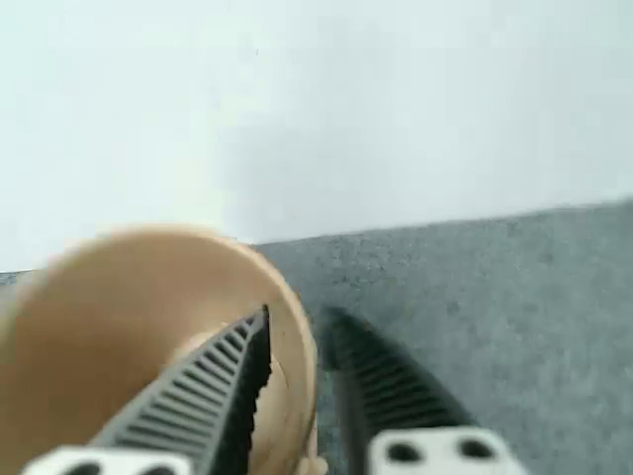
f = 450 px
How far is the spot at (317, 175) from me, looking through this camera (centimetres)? 35.1 centimetres
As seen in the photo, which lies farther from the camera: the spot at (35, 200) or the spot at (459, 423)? the spot at (35, 200)
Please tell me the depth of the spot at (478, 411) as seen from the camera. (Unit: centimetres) 28.5 centimetres
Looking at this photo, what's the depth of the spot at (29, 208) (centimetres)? 34.1 centimetres
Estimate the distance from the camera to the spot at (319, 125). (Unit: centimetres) 31.7 centimetres
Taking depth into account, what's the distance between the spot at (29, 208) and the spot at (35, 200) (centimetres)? 1.1 centimetres
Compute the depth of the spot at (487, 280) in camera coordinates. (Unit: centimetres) 32.8 centimetres
